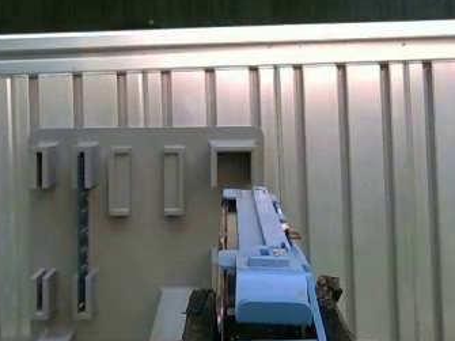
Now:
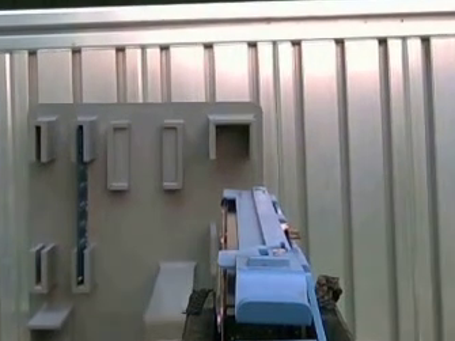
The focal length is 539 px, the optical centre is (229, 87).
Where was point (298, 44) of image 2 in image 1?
[299, 68]
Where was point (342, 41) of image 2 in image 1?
[344, 65]
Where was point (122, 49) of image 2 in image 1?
[123, 74]
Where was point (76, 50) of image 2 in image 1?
[77, 75]
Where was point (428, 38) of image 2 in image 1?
[430, 62]
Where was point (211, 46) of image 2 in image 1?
[212, 71]
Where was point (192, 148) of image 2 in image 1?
[193, 174]
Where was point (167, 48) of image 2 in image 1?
[168, 72]
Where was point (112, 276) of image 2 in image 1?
[113, 301]
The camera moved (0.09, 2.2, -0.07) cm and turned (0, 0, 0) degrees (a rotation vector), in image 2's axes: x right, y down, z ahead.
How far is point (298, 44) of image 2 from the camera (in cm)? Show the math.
Same point in image 1: (299, 68)
Lens distortion: small
Corrected for the turn = (299, 68) rotated by (0, 0, 0) degrees = (299, 68)
Parallax in y = 68 − 44 = 24 px
Pixels from centre = 68 − 87 = -19 px
Depth = (focal length × move down − pixels from centre × move ahead) ÷ parallax = (539 × 2.2 − (-19) × (-0.07)) ÷ 24 = (1185.8 − 1.33) ÷ 24 = 1184.47 ÷ 24 = 49.4 cm
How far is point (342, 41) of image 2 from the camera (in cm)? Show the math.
Same point in image 1: (344, 65)
Lens distortion: small
Corrected for the turn = (344, 65) rotated by (0, 0, 0) degrees = (344, 65)
Parallax in y = 65 − 41 = 24 px
Pixels from centre = 65 − 87 = -22 px
Depth = (focal length × move down − pixels from centre × move ahead) ÷ parallax = (539 × 2.2 − (-22) × (-0.07)) ÷ 24 = (1185.8 − 1.54) ÷ 24 = 1184.26 ÷ 24 = 49.3 cm
